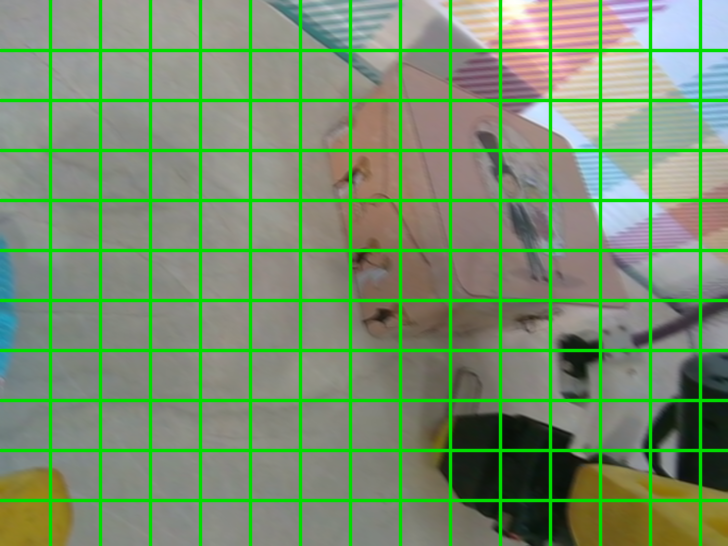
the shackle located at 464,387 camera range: 40.0 cm
